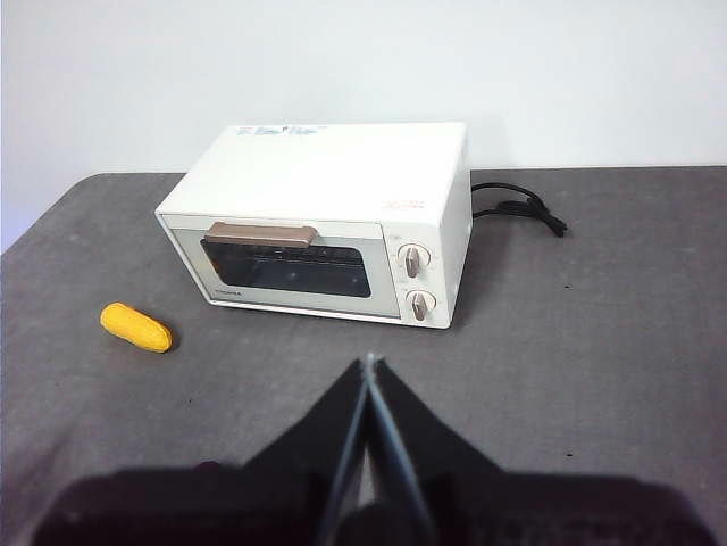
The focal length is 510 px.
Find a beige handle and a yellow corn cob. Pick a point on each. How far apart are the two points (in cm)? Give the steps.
Beige handle: pixel (274, 236), depth: about 58.5 cm
Yellow corn cob: pixel (122, 319), depth: about 74.3 cm
Difference in the image plane: about 27.2 cm
Depth difference = 74.3 - 58.5 = 15.8 cm
Total distance = sqrt(difference in the image plane^2 + depth difference^2) = sqrt(27.2^2 + 15.8^2) = 31.5 cm
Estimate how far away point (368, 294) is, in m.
0.648
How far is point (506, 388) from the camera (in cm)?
61.1
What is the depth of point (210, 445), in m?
0.619
